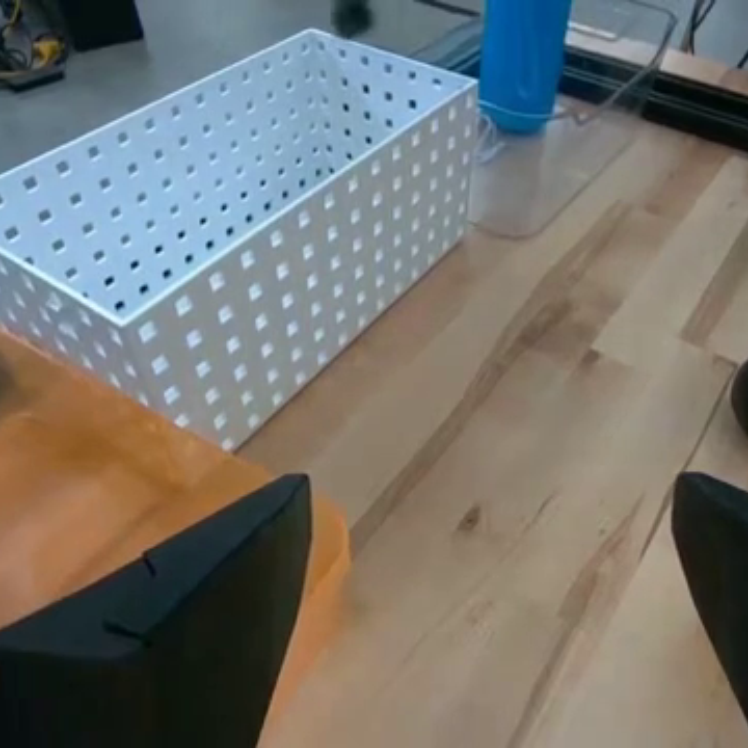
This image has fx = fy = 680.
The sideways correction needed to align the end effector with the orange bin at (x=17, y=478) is 23.6 cm left.
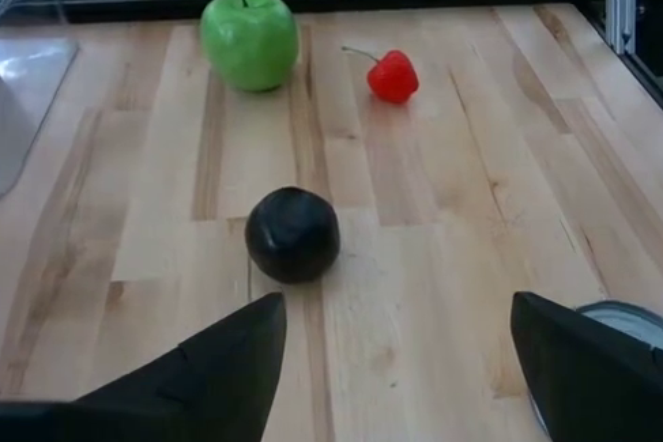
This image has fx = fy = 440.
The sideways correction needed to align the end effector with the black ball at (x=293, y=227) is 4.9 cm left.
